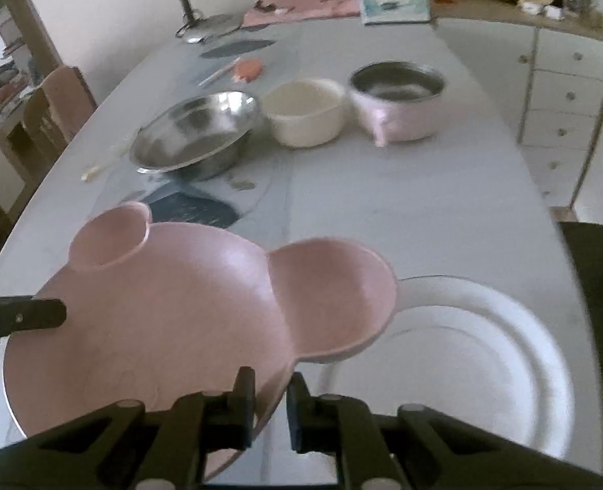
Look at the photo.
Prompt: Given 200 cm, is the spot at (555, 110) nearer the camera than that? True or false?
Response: True

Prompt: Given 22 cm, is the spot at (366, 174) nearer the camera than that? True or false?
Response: False

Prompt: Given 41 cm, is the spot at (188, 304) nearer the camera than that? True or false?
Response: True

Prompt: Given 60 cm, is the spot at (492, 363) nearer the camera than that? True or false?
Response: True

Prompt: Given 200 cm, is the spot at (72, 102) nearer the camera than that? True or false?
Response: True

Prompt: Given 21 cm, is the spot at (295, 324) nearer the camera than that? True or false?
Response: True

